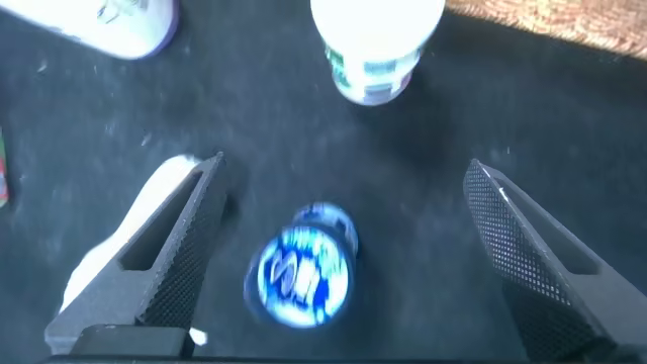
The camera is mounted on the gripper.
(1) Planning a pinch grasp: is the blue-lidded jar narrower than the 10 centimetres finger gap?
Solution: Yes.
